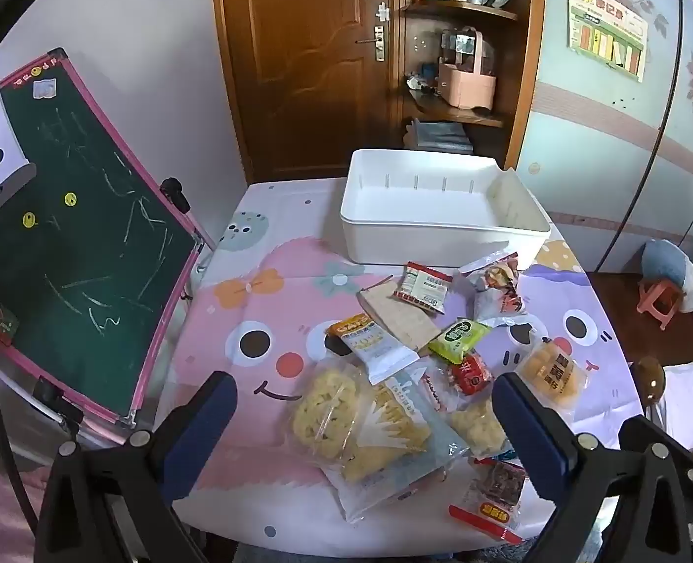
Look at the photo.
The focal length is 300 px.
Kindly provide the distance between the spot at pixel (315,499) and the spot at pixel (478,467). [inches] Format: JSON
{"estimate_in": 6.7}
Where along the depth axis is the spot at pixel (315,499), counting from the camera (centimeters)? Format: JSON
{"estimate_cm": 24.4}
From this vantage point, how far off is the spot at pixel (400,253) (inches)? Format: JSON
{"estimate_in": 17.0}
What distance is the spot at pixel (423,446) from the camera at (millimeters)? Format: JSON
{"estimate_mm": 248}
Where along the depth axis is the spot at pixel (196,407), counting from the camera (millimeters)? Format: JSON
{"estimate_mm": 81}
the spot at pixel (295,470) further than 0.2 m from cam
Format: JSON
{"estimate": true}
